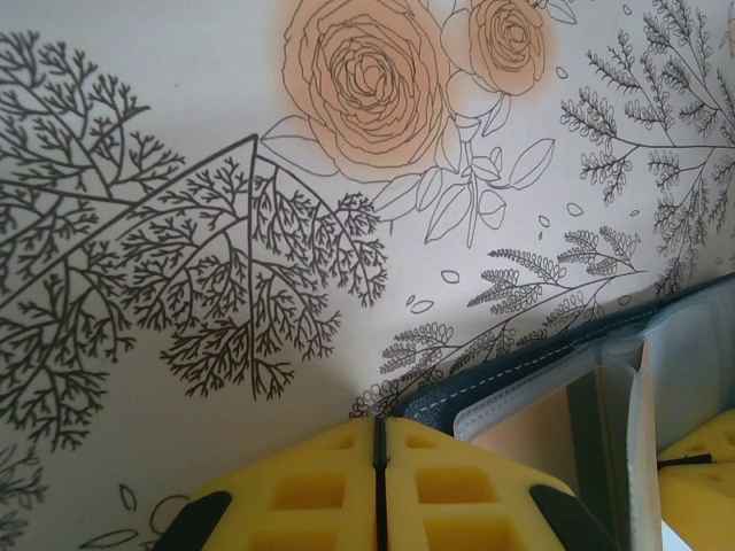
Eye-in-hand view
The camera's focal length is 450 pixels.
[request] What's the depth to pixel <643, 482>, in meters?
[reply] 0.121
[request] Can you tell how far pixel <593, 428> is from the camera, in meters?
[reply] 0.124
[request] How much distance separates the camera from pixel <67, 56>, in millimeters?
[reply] 66
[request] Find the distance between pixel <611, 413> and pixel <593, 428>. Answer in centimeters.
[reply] 0.7
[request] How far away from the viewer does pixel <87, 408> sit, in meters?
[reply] 0.070
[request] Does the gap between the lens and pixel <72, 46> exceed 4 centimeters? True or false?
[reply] True.
